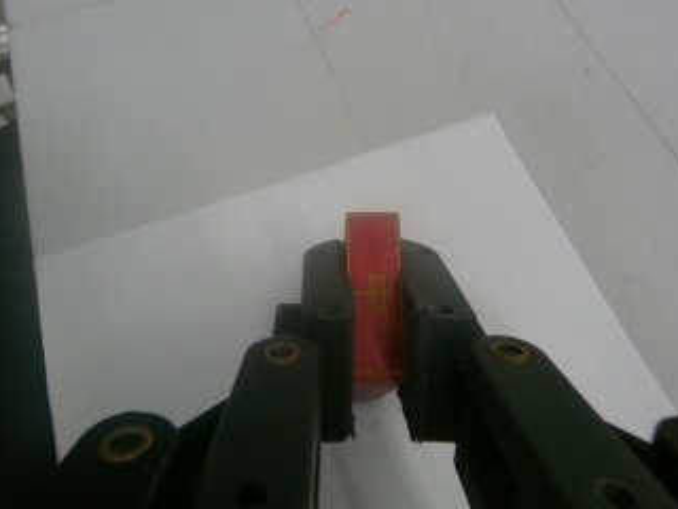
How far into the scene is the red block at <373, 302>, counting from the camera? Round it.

About 9 cm from the camera.

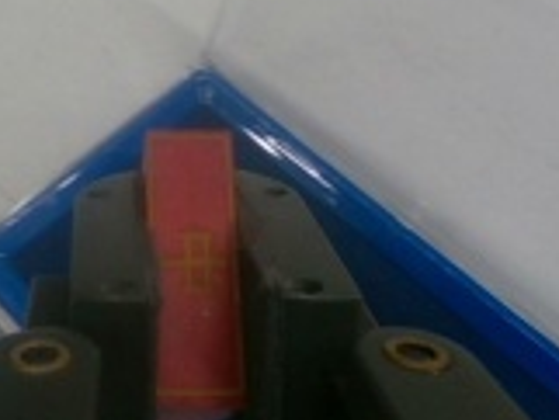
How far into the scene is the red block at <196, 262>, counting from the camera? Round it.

About 9 cm from the camera.

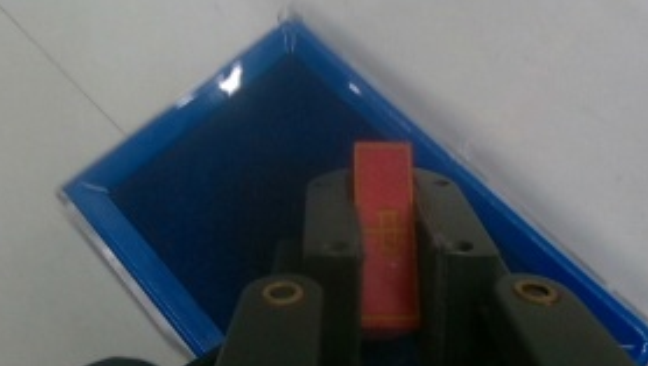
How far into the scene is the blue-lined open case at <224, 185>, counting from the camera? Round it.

About 14 cm from the camera.

